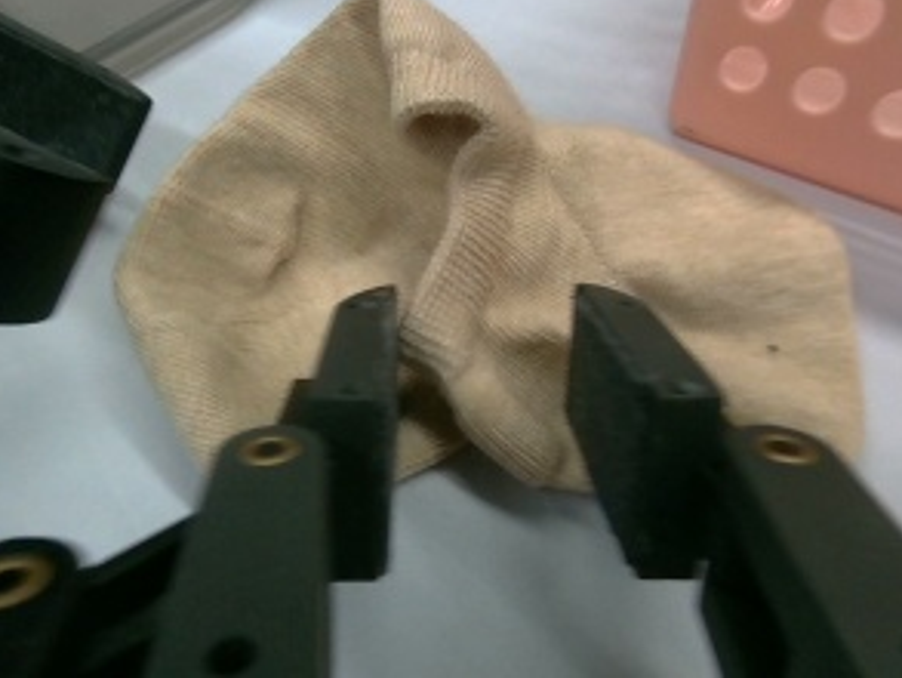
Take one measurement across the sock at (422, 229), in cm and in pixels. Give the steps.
Physical size ≈ 10.8 cm
Edge pixels: (146, 210), (847, 259)
Size in the image = √((847 - 146)² + (259 - 210)²) = 703 px
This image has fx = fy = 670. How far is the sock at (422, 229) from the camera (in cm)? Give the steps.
Depth = focal length · physical size / size in the image = 670 · 10.8 / 703 = 10.3 cm
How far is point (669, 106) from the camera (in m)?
0.156
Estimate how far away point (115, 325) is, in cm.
12.9
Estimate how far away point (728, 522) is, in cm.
6.4
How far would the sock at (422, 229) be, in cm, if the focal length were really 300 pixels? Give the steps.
Depth = focal length · physical size / size in the image = 300 · 10.8 / 703 = 4.6 cm
